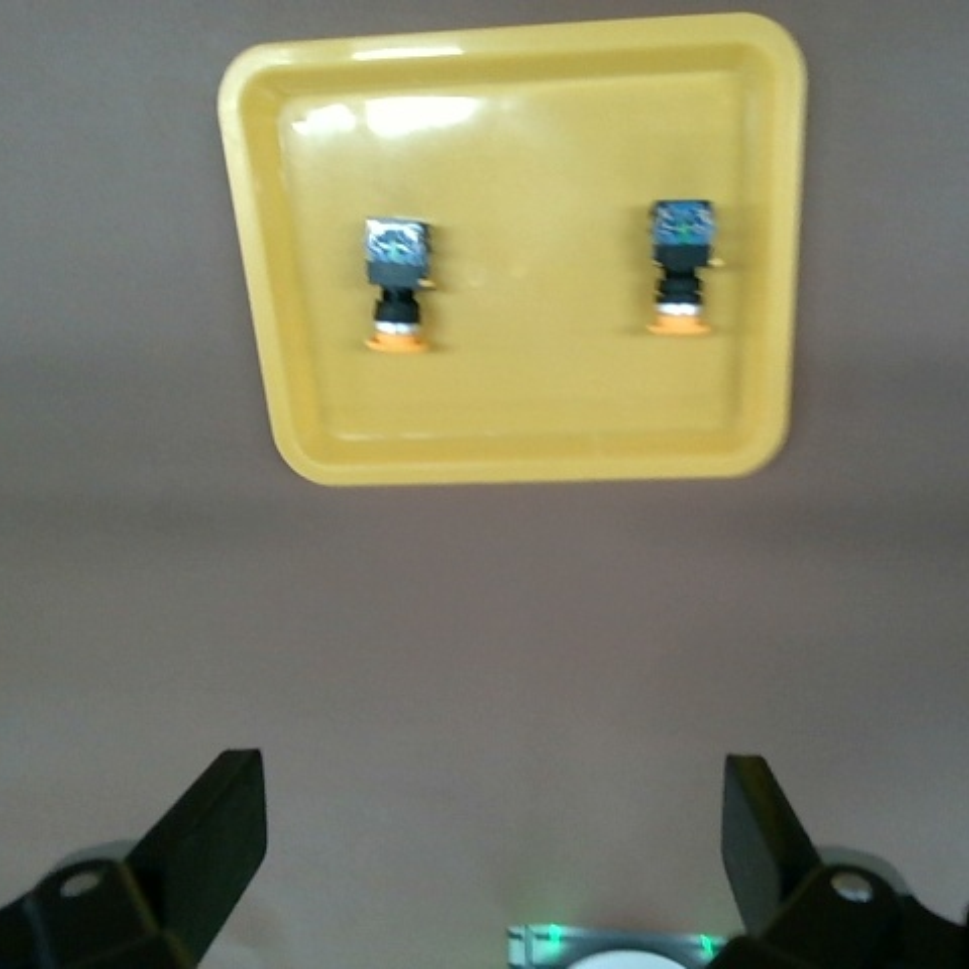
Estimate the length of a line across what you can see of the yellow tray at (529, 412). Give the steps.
Physical span ~ 33.6 cm
Opposite edges: (245, 272), (798, 241)
Span in the image = sqrt((798 - 245)**2 + (272 - 241)**2) = 554 px
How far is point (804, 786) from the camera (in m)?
0.619
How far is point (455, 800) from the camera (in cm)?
64.5
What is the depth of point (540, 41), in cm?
43.3
